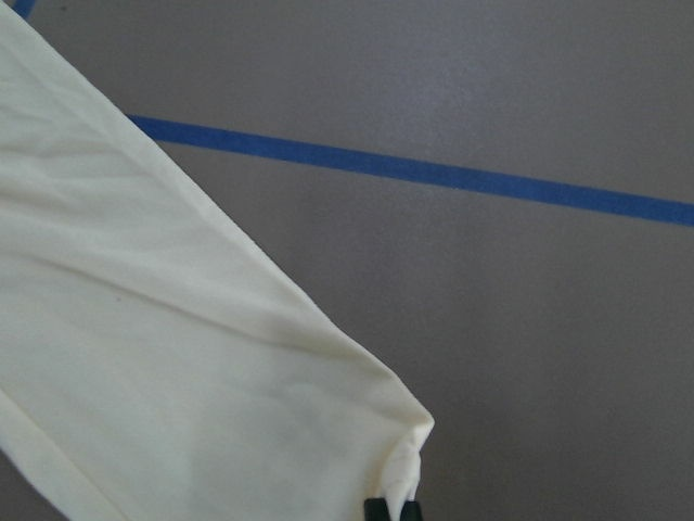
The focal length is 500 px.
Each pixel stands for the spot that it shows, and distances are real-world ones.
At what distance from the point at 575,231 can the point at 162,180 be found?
0.574ft

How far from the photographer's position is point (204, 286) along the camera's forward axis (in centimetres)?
20.1

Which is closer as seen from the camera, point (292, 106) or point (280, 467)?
point (280, 467)

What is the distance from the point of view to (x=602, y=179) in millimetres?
212

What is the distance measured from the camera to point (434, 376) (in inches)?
7.43

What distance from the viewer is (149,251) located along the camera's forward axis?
0.206 m

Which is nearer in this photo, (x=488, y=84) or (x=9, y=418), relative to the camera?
(x=9, y=418)

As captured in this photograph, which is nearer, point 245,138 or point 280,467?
point 280,467

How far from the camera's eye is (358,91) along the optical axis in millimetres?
229

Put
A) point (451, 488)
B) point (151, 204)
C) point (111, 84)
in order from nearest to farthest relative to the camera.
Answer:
1. point (451, 488)
2. point (151, 204)
3. point (111, 84)

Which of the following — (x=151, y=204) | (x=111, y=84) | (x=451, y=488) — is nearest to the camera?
(x=451, y=488)

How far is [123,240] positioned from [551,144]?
7.35 inches

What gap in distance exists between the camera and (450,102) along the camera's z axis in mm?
226

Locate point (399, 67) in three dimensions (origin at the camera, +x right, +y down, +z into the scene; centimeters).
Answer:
(2.4, -8.8, 23.2)

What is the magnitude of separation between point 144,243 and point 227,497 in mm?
104

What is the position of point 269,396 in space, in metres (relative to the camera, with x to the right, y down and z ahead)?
(-0.029, 0.051, 0.186)

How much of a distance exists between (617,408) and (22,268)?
0.784ft

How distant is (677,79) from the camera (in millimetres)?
227

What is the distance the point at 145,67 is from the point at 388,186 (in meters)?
0.129

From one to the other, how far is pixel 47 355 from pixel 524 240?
19.4 cm

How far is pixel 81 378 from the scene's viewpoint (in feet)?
0.625

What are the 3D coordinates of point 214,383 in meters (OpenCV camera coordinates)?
(-0.050, 0.047, 0.188)

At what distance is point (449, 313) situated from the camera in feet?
0.643
